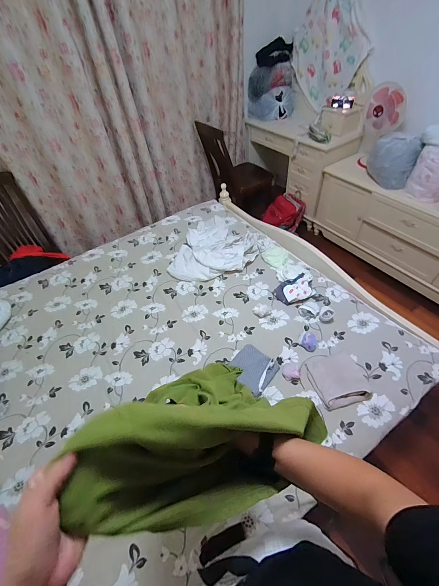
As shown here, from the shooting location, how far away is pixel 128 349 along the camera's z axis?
1.314 m

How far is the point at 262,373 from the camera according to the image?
1.134 meters

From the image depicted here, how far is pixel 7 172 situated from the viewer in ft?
5.608

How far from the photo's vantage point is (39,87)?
60.68 inches

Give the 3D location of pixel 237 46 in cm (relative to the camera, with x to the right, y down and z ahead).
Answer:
(13.3, -180.7, 198.7)

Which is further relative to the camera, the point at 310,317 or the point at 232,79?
the point at 232,79

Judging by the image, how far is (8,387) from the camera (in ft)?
3.963

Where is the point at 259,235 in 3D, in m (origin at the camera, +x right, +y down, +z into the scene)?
(0.257, -0.373, 1.743)

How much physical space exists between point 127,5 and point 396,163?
183.5 cm

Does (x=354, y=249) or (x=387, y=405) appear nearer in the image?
(x=387, y=405)

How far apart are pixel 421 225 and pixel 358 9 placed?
4.839ft

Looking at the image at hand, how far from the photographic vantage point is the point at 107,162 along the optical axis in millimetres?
1903

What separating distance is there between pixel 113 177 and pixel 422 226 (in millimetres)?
2148

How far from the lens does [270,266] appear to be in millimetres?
1575

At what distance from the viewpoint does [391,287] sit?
2.175 metres

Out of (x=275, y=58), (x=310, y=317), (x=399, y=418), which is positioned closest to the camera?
(x=399, y=418)

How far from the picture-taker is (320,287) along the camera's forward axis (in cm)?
143.4

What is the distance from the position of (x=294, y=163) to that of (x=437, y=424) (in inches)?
81.50

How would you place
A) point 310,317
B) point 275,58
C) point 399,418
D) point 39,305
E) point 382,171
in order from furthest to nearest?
1. point 275,58
2. point 382,171
3. point 39,305
4. point 310,317
5. point 399,418

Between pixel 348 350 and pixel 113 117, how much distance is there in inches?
78.90

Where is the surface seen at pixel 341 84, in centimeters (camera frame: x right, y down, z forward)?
(92.1, -157.5, 204.9)

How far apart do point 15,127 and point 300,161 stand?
78.78 inches

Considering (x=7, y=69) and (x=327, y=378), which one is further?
(x=7, y=69)
